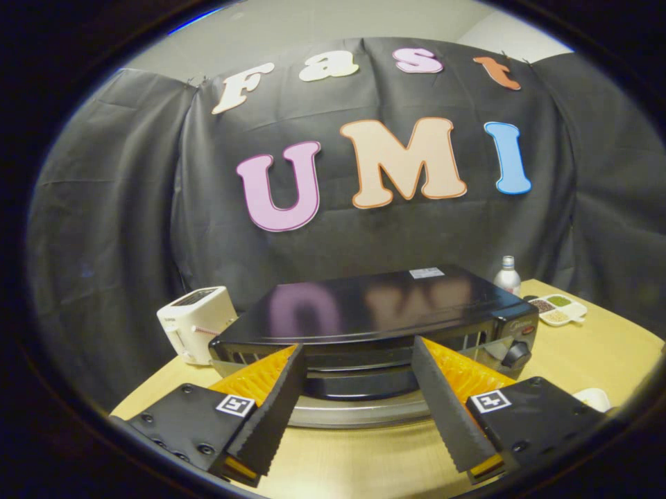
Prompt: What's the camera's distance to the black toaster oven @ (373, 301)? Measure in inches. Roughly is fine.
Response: 10

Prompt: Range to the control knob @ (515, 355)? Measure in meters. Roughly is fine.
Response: 0.14

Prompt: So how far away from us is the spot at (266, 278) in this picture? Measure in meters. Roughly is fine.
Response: 0.79

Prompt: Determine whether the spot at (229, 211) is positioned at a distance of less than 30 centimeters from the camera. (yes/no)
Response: No

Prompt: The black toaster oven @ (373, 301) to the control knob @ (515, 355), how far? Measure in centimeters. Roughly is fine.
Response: 18

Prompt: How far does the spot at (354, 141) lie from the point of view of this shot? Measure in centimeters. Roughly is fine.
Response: 63

